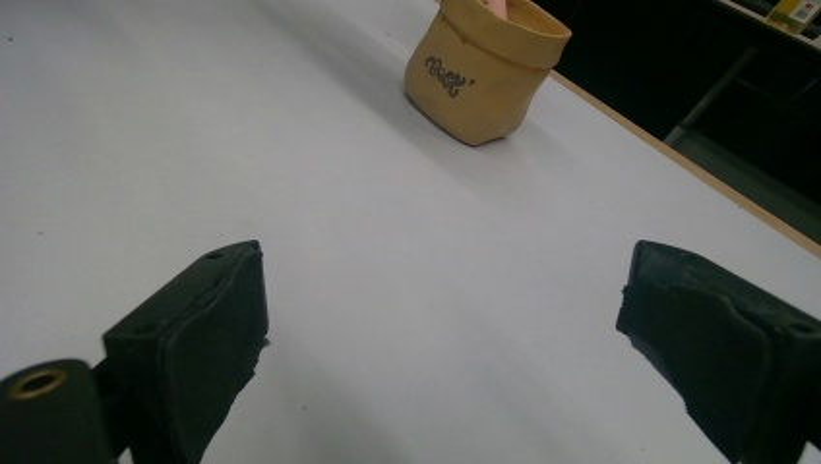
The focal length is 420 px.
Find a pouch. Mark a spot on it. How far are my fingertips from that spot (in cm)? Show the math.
Where the fingertips would meet: pixel (442, 256), depth ≈ 11.2 cm
Pouch: pixel (483, 62), depth ≈ 23.8 cm
Forward = object depth - fingertip depth = 23.8 - 11.2 = 12.6 cm
Right of the fingertips ≈ 3.3 cm
Down from the fingertips ≈ -10.2 cm
Straight-line distance = √(forward² + right² + down²) = √(12.6² + 3.3² + (-10.2)²) = 16.5 cm
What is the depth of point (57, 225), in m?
0.142
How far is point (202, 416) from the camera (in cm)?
6.7
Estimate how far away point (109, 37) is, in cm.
23.0
